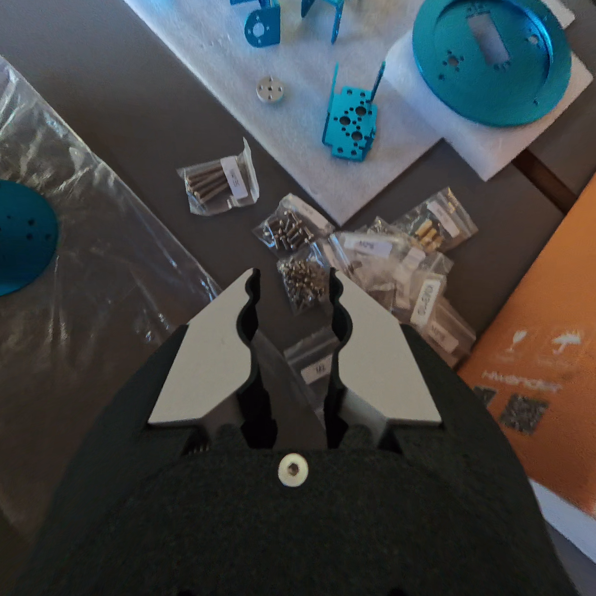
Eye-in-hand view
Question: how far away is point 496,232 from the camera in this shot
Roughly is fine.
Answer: 19 centimeters

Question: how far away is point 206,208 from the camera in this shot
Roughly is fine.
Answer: 18 centimeters

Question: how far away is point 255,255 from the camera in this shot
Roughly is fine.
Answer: 17 centimeters

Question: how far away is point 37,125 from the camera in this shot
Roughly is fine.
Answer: 18 centimeters

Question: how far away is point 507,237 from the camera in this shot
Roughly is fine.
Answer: 19 centimeters

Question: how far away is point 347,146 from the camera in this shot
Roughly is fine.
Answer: 18 centimeters

